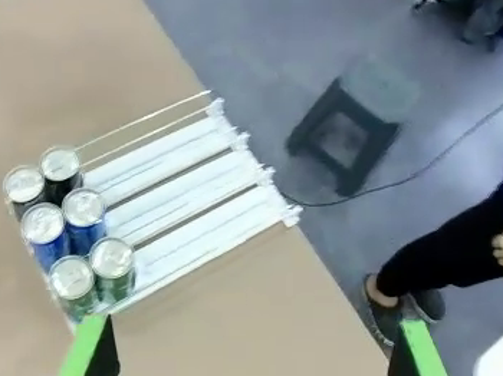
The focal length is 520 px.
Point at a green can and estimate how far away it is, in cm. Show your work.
Pixel: (112, 254)
Opposite edges: (92, 269), (134, 269)
Size in the image = 134 - 92 = 42 px
Real size: about 4.9 cm
Distance = focal length * real size / size in the image = 520 * 4.9 / 42 = 60.7 cm
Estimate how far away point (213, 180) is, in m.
0.817
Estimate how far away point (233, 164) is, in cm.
83.7
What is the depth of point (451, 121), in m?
2.195
